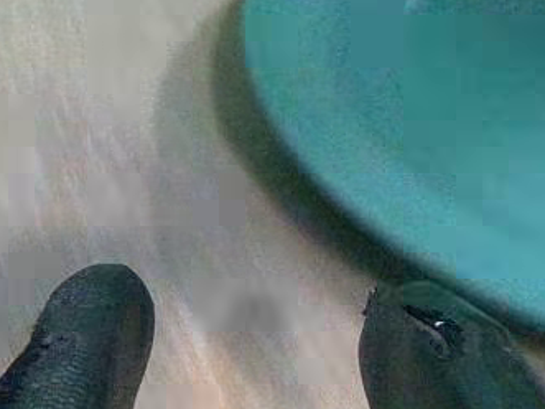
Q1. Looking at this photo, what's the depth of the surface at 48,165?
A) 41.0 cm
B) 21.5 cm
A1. B)

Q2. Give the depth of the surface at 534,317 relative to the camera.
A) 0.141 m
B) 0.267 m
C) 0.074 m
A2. A)

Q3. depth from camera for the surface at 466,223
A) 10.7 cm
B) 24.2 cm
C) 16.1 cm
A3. C)

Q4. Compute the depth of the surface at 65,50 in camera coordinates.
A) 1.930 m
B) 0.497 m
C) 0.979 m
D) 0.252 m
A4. D)

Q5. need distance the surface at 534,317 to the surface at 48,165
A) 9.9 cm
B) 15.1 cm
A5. B)

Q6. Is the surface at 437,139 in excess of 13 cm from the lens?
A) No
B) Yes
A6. B)

